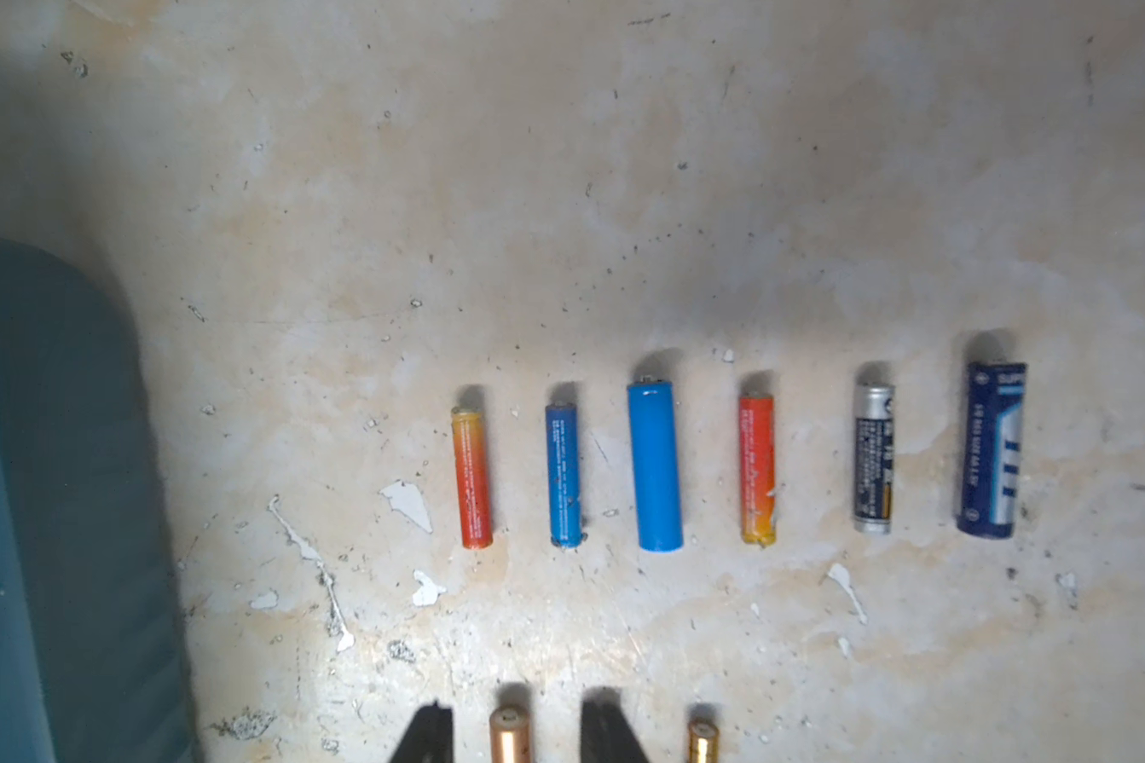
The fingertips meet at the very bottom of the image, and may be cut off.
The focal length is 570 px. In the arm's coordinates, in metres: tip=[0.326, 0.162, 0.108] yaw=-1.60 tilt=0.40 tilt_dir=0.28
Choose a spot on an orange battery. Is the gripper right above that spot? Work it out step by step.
Orange battery: pixel (755, 407)
Going straight down, the gripper lands at: (529, 549)
Gap right in the image ~ 0.067 m
Gap up in the image ~ 0.046 m
Image right, in the arm's axes = (cos(yaw), sin(yaw)) = (cos(-1.60), sin(-1.60)) = (-0.029, -1.000)
Image up, in the arm's axes = (-sin(yaw), cos(yaw)) = (1.000, -0.029)
Move = gap right * image right + gap up * image up = 0.067 * (-0.029, -1.000) + 0.046 * (1.000, -0.029) = (0.044, -0.068) m
Target = tip + move = (0.326, 0.162) + (0.044, -0.068) = (0.370, 0.094) m
Distance to move = sqrt(0.044**2 + (-0.068)**2) = 0.081 m
Lined up (within 0.02 m)? 0.081 >= 0.02, so no
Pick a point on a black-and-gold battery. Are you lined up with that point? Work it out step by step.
Black-and-gold battery: pixel (511, 723)
Going straight down, the gripper lands at: (529, 549)
Gap right in the image ~ -0.005 m
Gap up in the image ~ -0.052 m
Image right, in the arm's axes = (cos(yaw), sin(yaw)) = (cos(-1.60), sin(-1.60)) = (-0.029, -1.000)
Image up, in the arm's axes = (-sin(yaw), cos(yaw)) = (1.000, -0.029)
Move = gap right * image right + gap up * image up = -0.005 * (-0.029, -1.000) + (-0.052) * (1.000, -0.029) = (-0.052, 0.007) m
Target = tip + move = (0.326, 0.162) + (-0.052, 0.007) = (0.274, 0.169) m
Distance to move = sqrt((-0.052)**2 + 0.007**2) = 0.052 m
Lined up (within 0.02 m)? 0.052 >= 0.02, so no
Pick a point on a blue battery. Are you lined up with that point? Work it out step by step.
Blue battery: pixel (653, 428)
Going straight down, the gripper lands at: (529, 549)
Gap right in the image ~ 0.037 m
Gap up in the image ~ 0.040 m
Image right, in the arm's axes = (cos(yaw), sin(yaw)) = (cos(-1.60), sin(-1.60)) = (-0.029, -1.000)
Image up, in the arm's axes = (-sin(yaw), cos(yaw)) = (1.000, -0.029)
Move = gap right * image right + gap up * image up = 0.037 * (-0.029, -1.000) + 0.040 * (1.000, -0.029) = (0.039, -0.038) m
Target = tip + move = (0.326, 0.162) + (0.039, -0.038) = (0.365, 0.124) m
Distance to move = sqrt(0.039**2 + (-0.038)**2) = 0.054 m
Lined up (within 0.02 m)? 0.054 >= 0.02, so no
